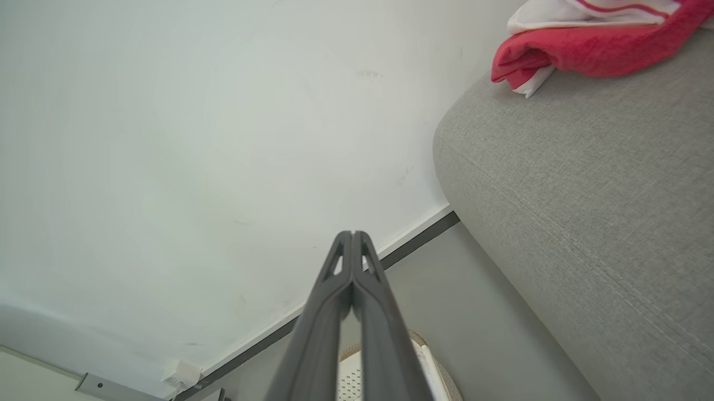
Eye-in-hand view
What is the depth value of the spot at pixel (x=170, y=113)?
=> I'd estimate 50 centimetres.
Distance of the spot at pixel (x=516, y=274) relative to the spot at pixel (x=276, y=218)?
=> About 52 centimetres.
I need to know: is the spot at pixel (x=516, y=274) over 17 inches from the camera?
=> No.
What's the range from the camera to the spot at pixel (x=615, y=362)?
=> 17 centimetres.
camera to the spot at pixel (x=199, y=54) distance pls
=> Around 45 centimetres.
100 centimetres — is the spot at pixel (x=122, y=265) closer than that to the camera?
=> Yes.
